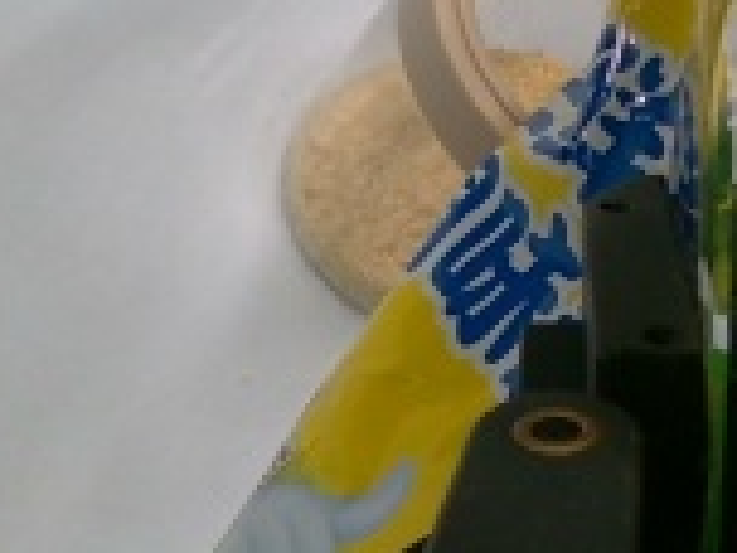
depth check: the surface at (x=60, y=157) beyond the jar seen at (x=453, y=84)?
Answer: yes
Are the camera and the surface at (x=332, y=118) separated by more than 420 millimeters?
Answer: no
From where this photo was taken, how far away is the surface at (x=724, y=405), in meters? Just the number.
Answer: 0.078
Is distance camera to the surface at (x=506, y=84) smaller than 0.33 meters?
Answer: yes
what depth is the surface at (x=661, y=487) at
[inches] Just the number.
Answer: 3.1
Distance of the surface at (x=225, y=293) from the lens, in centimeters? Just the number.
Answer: 26.5
